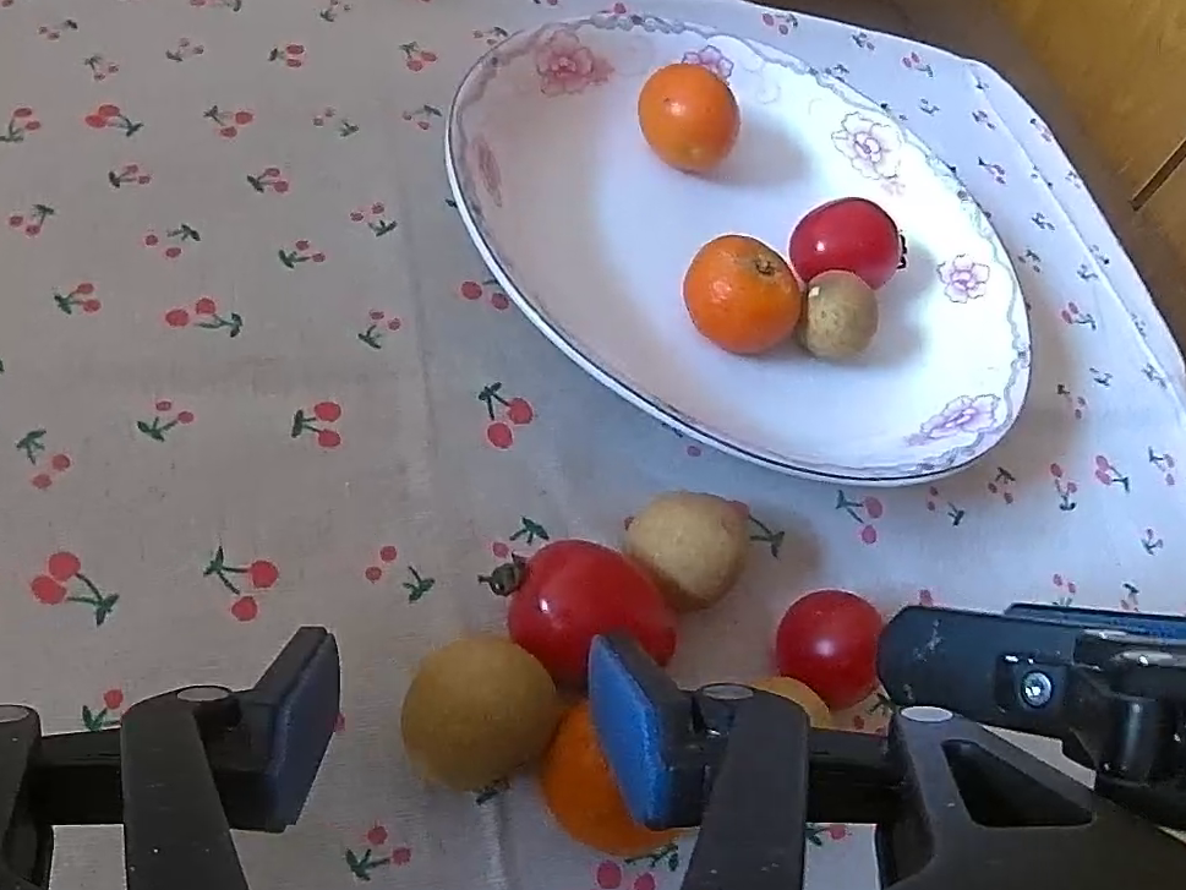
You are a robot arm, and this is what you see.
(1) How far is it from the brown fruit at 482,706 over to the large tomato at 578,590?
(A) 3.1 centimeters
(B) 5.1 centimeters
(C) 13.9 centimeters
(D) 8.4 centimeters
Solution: A
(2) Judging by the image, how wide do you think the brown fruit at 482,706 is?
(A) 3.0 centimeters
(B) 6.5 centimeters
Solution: A
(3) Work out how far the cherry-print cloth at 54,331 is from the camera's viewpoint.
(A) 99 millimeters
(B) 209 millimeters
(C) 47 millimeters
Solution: B
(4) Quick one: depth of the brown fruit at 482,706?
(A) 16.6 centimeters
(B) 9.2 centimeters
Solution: A
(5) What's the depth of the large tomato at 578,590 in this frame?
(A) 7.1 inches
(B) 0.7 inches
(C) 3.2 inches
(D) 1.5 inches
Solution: A
